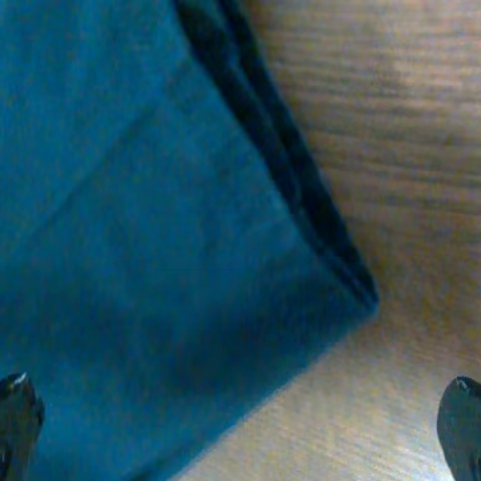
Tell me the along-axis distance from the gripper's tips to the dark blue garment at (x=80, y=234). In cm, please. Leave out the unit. 6.7
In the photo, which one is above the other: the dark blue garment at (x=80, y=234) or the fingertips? The dark blue garment at (x=80, y=234).
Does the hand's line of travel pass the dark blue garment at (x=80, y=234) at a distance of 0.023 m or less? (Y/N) N.
